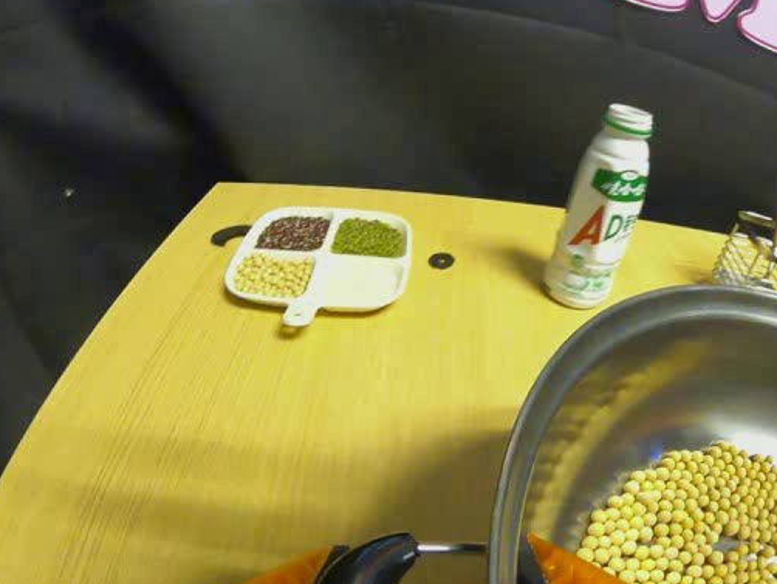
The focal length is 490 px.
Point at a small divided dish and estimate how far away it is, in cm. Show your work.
Position in the image: (355, 284)
Opposite edges: (228, 266), (409, 266)
Size in the image = 409 - 228 = 181 px
Physical size ≈ 15.9 cm
Distance = focal length * physical size / size in the image = 490 * 15.9 / 181 = 43.0 cm
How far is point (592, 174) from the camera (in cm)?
36.5
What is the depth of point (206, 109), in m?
0.514
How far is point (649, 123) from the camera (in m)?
0.333
